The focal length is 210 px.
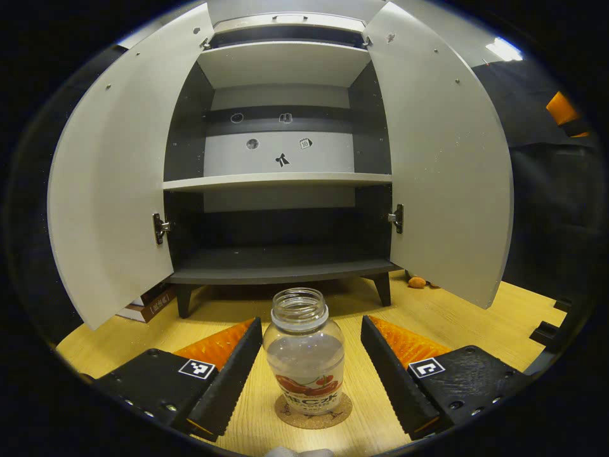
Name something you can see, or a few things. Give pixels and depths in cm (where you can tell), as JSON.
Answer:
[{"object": "coaster", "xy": [315, 421]}, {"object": "bottle", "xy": [304, 355]}, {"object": "table", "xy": [465, 317], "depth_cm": 29.7}, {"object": "cabinet", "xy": [281, 184]}]

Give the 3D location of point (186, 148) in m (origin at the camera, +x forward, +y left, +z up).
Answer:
(0.409, 0.298, 0.226)

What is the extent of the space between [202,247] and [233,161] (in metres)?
0.304

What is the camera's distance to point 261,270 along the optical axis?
38.0cm

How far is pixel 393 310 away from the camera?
378 mm

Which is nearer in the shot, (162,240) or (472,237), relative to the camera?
(472,237)

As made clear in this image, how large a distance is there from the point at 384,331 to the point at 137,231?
33.8 cm

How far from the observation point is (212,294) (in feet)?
1.584

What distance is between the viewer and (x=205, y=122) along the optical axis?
50.0 cm

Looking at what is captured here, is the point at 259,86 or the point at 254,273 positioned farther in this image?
the point at 259,86

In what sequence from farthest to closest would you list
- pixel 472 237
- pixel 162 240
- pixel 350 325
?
1. pixel 350 325
2. pixel 162 240
3. pixel 472 237

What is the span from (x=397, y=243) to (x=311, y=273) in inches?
6.94

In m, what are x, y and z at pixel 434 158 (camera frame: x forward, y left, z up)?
(0.240, -0.192, 0.119)

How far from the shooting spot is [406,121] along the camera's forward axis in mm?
289

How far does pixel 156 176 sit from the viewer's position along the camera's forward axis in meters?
0.279

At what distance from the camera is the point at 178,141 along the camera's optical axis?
354 mm

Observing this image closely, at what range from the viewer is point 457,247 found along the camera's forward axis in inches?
8.28

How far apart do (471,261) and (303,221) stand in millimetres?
472
